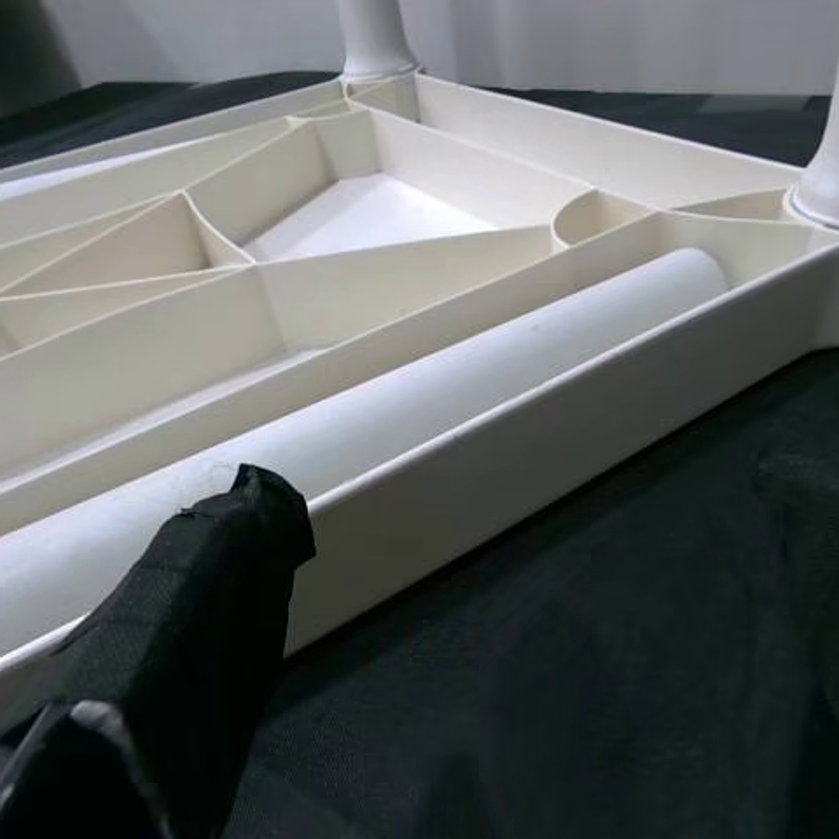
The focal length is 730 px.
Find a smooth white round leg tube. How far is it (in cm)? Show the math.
Location: (380, 53)
Edges: (344, 42), (403, 38)
Span in the image = √((403 − 344)² + (42 − 38)²) = 59 px
Actual span ≈ 3.4 cm
Distance from the camera = focal length × actual span / span in the image = 730 × 3.4 / 59 = 42.1 cm
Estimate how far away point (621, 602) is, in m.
0.158
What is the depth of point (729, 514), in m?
0.174
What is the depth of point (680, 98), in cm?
44.4
